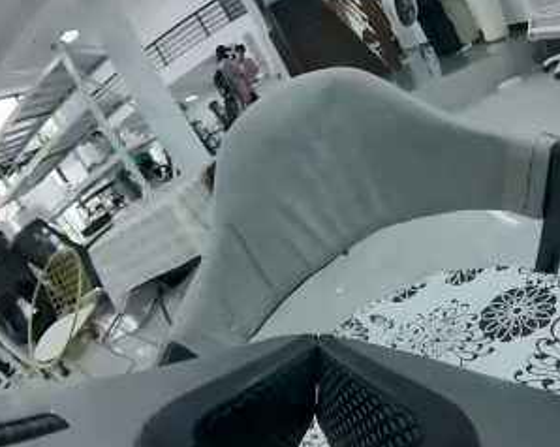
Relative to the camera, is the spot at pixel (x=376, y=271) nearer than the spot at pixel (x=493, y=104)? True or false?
true
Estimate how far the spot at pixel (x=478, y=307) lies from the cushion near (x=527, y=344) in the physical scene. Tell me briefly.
My estimate is 8.5 cm.
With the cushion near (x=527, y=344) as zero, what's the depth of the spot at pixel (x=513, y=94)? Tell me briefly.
Estimated 131.8 cm.
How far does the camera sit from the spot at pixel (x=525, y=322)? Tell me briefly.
Somewhere near 26.1 cm.
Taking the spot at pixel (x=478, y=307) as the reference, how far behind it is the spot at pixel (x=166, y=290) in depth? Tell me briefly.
Depth difference is 168.9 cm.
